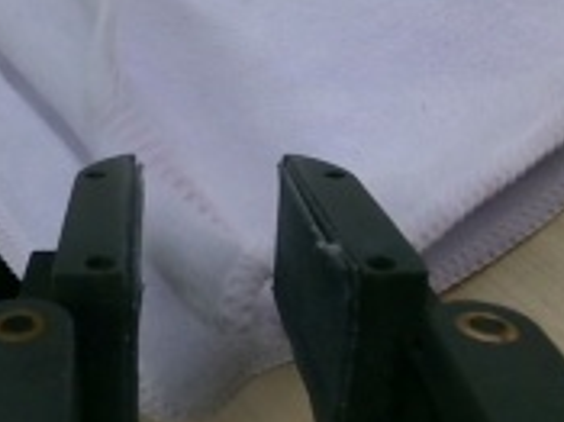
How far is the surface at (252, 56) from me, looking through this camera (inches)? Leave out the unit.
7.7
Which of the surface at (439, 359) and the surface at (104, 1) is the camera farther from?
surface at (104, 1)
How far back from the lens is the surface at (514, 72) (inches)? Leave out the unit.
7.3
